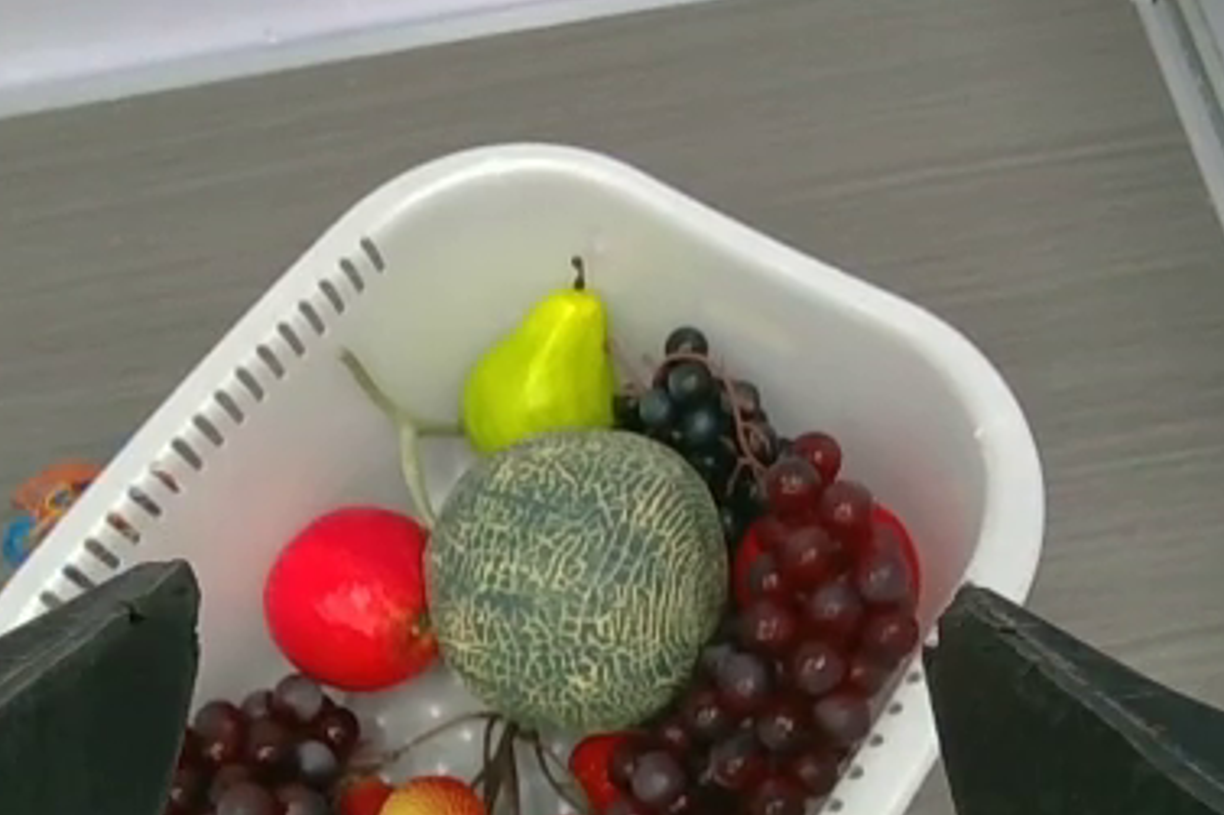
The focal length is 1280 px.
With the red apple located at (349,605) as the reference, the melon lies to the right in the picture.
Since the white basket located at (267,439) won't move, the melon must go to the left in the image to meet it.
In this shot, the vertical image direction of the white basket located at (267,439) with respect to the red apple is up.
